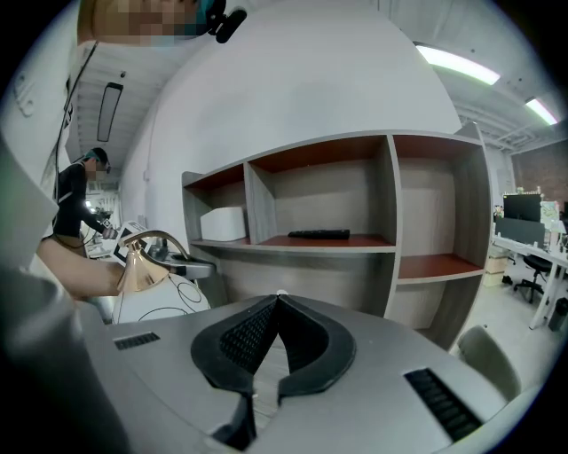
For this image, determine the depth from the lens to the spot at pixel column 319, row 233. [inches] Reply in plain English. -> It's roughly 12.8 inches from the lens.
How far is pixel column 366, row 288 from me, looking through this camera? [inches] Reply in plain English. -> About 13.6 inches.
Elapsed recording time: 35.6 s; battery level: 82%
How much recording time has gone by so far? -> The elapsed recording time is 35.6 s.
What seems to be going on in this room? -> It isn't clear, but the gripper is facing a mostly empty shelf unit while a person works off to the left.
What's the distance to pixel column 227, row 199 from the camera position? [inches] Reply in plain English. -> Maybe 20.0 inches.
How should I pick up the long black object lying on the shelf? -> Grip it gently around its middle and lift it straight up before pulling it clear of the shelf.
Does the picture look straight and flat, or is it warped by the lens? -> Warped, with a fisheye look and dark corners.
